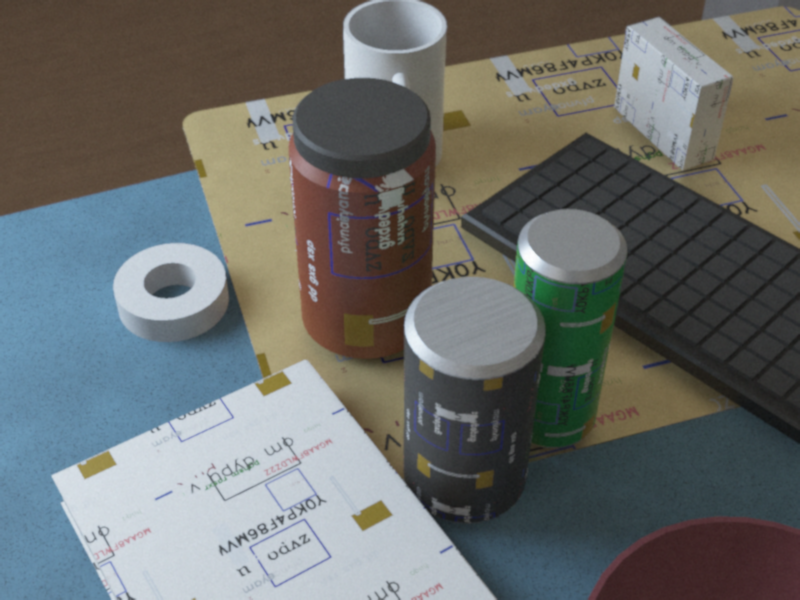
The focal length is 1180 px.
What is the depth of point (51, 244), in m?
0.771
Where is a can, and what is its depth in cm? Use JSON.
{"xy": [574, 315], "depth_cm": 57.2}
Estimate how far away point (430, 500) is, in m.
0.606
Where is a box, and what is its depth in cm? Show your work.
Position in the image: (672, 92)
Endpoints: (623, 55), (719, 132)
Span in the image = sqrt((719 - 623)**2 + (132 - 55)**2) = 123 px
Real span ~ 9.0 cm
Depth = focal length * real span / span in the image = 1180 * 9.0 / 123 = 86.3 cm
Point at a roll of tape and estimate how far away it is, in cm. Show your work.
Position in the image: (176, 311)
Endpoints: (117, 303), (225, 282)
Span in the image = sqrt((225 - 117)**2 + (303 - 282)**2) = 110 px
Real span ~ 6.5 cm
Depth = focal length * real span / span in the image = 1180 * 6.5 / 110 = 69.7 cm
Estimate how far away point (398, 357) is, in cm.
69.9
